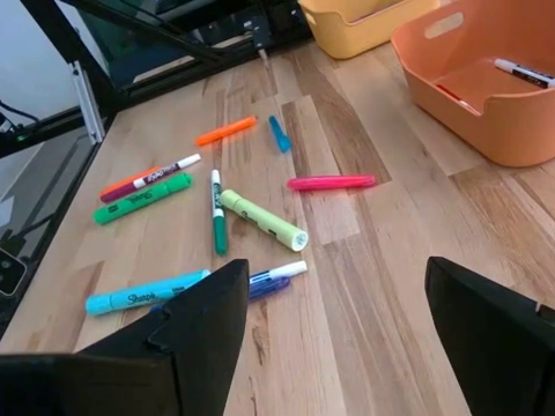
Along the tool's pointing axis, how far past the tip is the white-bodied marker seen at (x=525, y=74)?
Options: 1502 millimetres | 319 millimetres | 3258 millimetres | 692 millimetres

319 millimetres

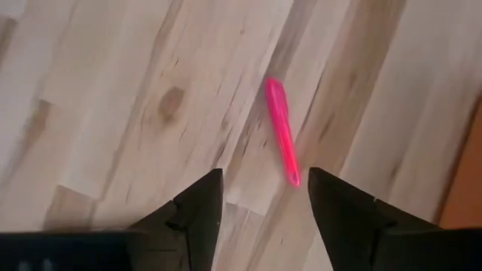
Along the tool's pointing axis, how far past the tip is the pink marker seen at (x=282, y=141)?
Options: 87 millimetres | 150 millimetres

87 millimetres

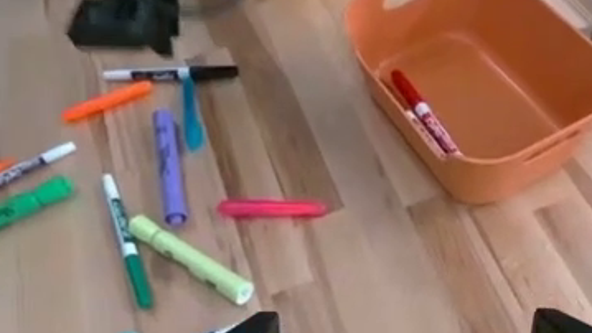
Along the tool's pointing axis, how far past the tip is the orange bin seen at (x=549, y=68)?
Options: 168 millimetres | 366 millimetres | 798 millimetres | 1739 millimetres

366 millimetres

